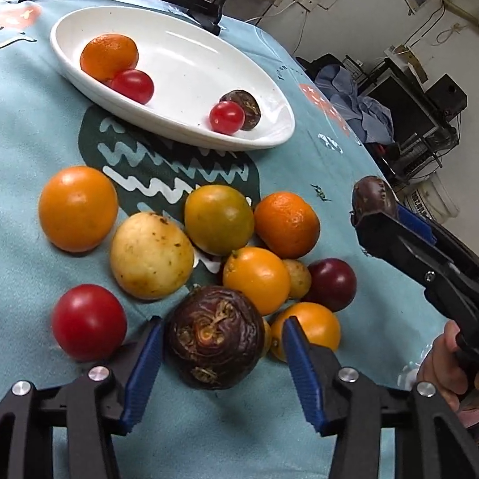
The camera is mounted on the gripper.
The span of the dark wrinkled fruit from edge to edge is 4.1 cm.
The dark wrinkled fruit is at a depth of 10.4 cm.
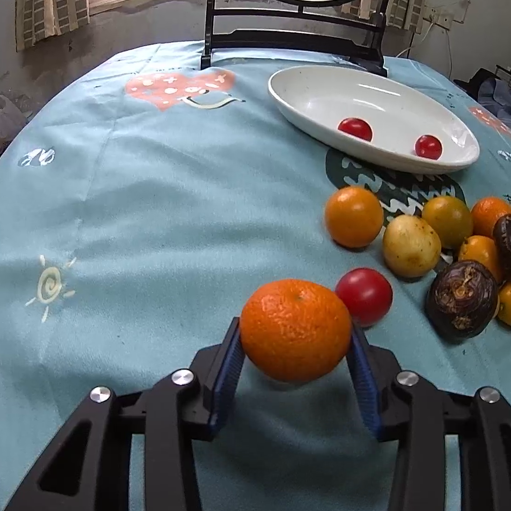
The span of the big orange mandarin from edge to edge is 4.3 cm.
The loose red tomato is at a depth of 13.4 cm.
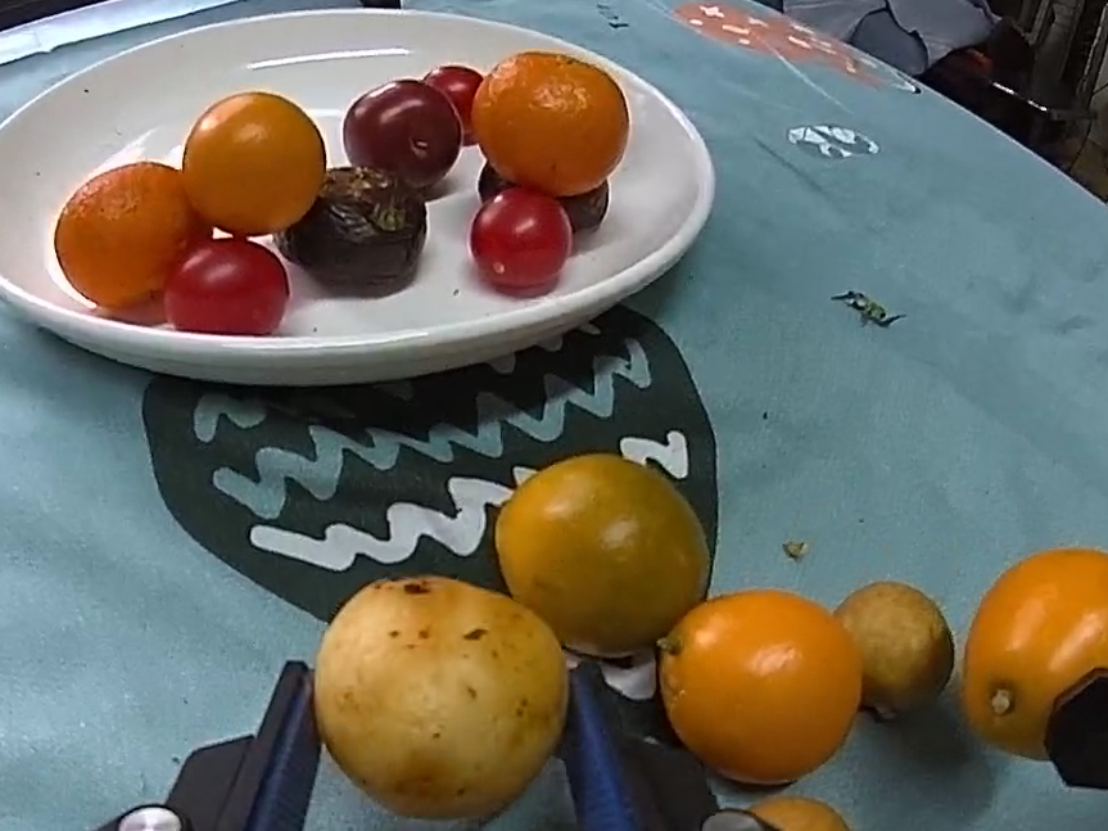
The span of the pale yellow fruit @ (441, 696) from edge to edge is 3.7 cm.
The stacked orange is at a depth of 19.9 cm.
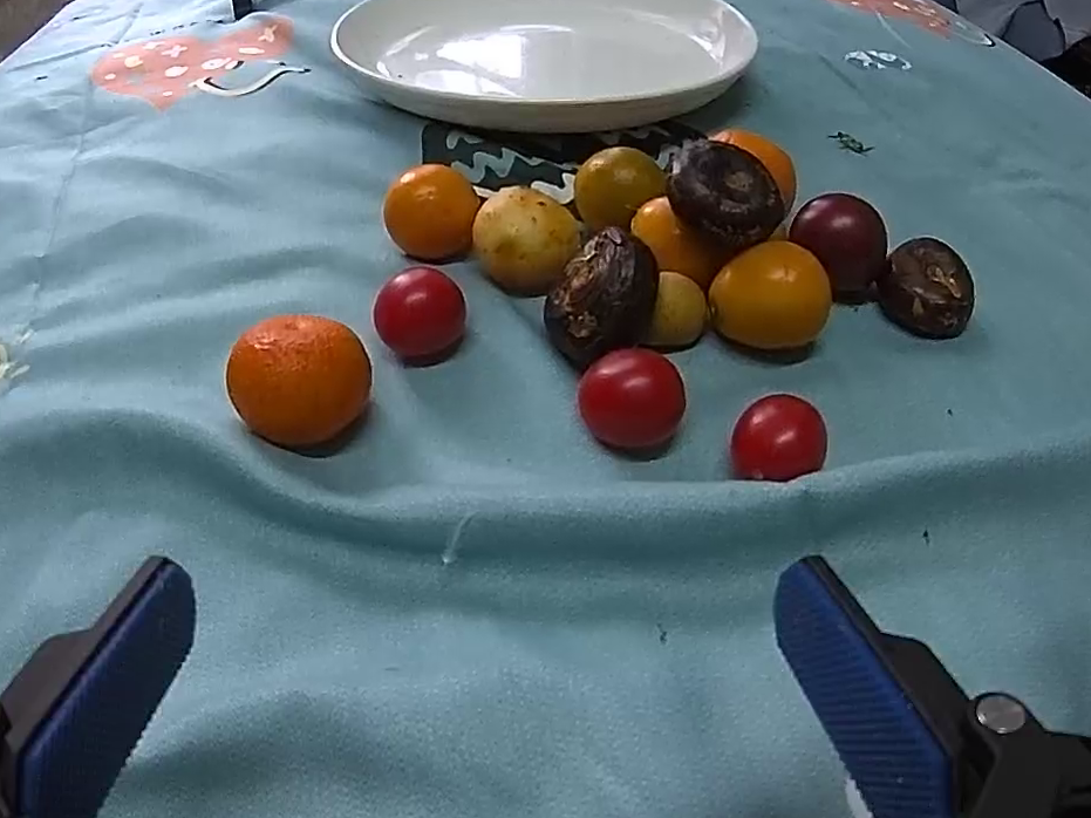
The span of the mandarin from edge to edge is 4.5 cm.
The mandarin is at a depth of 20.3 cm.
